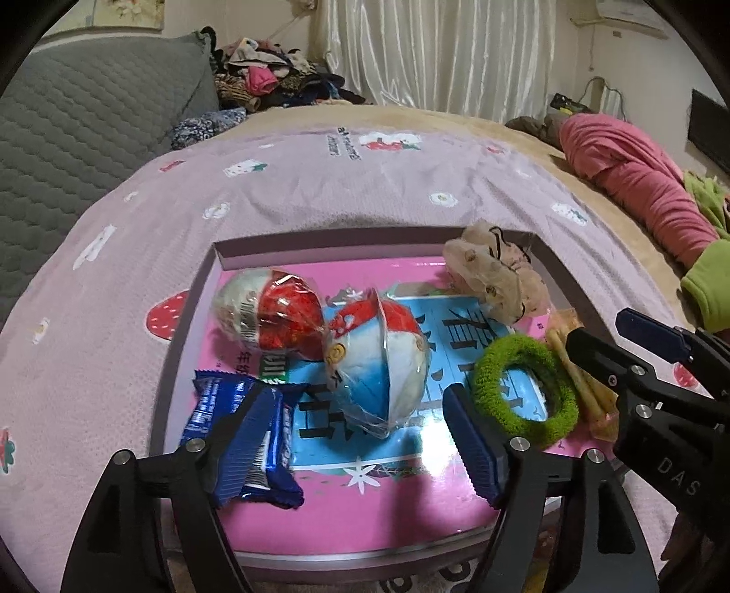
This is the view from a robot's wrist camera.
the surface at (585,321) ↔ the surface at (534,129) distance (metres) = 1.490
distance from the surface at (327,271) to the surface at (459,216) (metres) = 0.165
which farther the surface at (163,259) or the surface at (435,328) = surface at (163,259)
